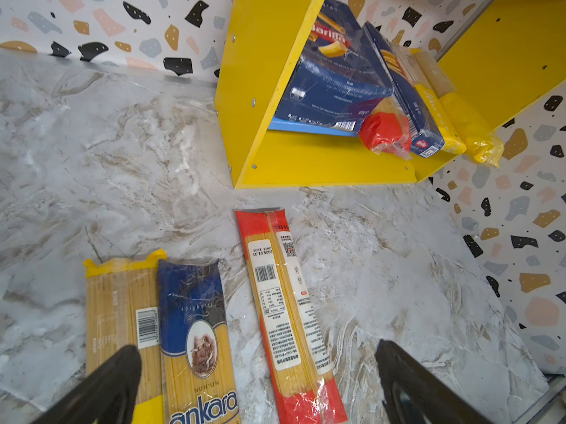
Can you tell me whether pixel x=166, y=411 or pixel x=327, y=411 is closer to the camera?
pixel x=166, y=411

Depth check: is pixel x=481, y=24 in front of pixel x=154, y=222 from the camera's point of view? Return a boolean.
false

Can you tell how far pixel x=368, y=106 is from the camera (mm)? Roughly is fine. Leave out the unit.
330

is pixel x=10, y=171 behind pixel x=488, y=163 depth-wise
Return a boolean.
false

